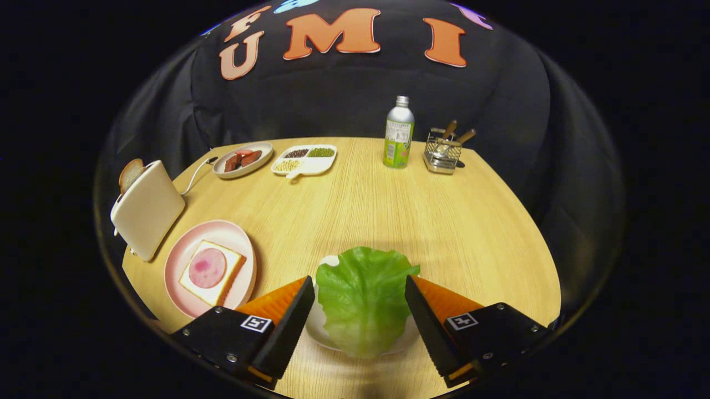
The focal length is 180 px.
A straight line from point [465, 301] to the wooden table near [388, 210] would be 241 millimeters long.
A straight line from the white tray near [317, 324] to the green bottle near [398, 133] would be 409 millimeters long.
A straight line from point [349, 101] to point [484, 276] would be 701 millimeters long.
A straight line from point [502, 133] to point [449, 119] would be 265 millimeters long.
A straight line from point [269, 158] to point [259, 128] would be 387 millimeters long.
